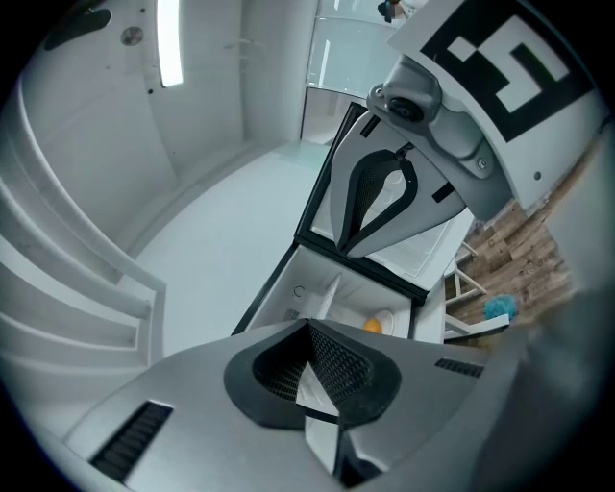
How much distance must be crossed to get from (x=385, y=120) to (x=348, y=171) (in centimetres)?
4.6

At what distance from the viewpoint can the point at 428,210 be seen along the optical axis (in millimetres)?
79

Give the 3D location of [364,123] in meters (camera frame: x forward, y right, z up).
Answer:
(0.082, 0.040, 0.089)

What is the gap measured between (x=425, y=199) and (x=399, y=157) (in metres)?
0.033

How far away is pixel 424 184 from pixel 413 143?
28 millimetres

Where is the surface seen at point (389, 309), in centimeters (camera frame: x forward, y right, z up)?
(42.8, 27.0, -21.1)

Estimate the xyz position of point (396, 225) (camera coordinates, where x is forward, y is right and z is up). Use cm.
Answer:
(9.4, 6.2, 1.6)

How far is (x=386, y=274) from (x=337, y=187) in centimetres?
35.7

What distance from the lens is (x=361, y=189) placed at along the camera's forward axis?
0.373 ft

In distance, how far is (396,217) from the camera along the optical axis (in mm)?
92

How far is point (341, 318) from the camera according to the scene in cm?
49.4

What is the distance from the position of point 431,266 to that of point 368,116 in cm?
42.2

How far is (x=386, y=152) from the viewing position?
0.269 ft

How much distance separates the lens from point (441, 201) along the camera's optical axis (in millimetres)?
71

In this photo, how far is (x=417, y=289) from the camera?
0.361 m

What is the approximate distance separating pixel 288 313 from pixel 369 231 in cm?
47.3

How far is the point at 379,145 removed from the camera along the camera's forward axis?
83mm

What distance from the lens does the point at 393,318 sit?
0.406 metres
